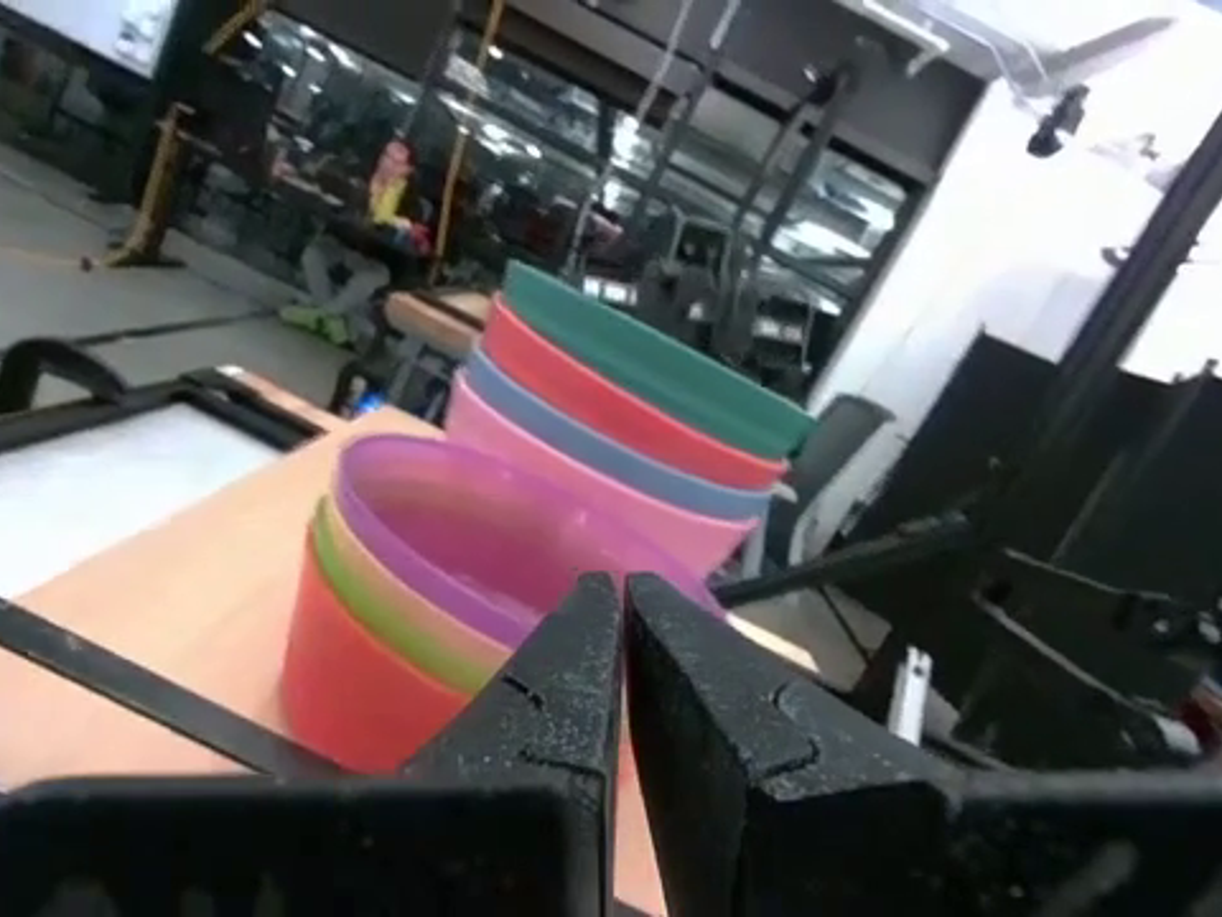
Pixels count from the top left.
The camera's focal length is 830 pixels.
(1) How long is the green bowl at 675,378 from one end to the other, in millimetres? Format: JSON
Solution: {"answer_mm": 133}
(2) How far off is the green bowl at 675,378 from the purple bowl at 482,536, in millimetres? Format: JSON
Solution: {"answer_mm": 98}
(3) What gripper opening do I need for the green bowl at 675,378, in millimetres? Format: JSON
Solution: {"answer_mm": 24}
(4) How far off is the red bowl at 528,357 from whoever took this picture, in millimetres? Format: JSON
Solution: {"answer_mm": 324}
